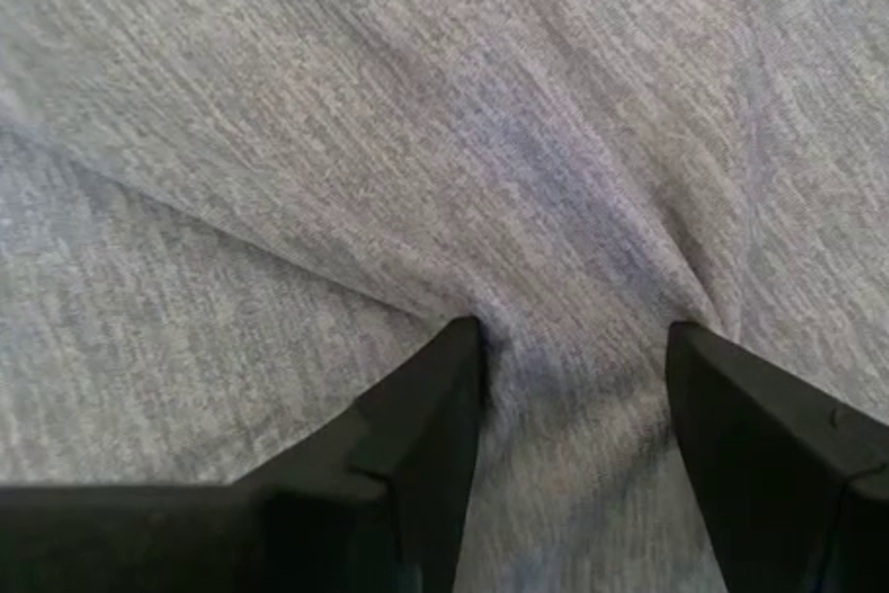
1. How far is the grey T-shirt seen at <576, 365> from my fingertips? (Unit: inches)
Approximately 0.3 inches
